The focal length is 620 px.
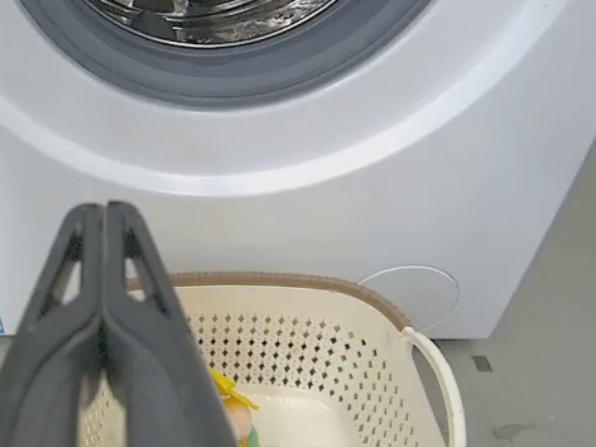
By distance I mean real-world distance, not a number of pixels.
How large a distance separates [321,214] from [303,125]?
0.285ft

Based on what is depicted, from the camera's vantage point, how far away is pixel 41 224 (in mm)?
533

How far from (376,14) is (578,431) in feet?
1.574

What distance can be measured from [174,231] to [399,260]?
216 millimetres

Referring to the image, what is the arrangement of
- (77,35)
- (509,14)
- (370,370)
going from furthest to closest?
(370,370) → (509,14) → (77,35)

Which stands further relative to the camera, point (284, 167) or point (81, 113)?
point (284, 167)

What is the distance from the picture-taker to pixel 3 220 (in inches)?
20.66

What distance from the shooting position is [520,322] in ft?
2.666

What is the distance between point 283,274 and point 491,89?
234mm

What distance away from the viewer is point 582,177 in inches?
41.27

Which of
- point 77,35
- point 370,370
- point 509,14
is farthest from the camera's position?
point 370,370

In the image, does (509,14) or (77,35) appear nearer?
(77,35)

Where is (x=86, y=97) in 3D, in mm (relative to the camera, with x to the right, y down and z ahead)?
(-170, -102, 478)

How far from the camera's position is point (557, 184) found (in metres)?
0.596

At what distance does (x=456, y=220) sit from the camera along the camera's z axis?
1.999 feet

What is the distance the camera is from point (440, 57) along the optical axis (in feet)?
1.679

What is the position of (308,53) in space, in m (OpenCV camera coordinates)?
(0.007, -0.132, 0.493)

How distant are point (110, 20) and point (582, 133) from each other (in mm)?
387

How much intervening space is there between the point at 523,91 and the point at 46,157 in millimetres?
379

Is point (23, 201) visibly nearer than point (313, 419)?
Yes

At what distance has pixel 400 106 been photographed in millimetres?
534

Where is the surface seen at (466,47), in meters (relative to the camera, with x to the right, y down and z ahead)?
(0.123, -0.134, 0.510)

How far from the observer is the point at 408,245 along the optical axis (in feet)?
2.038
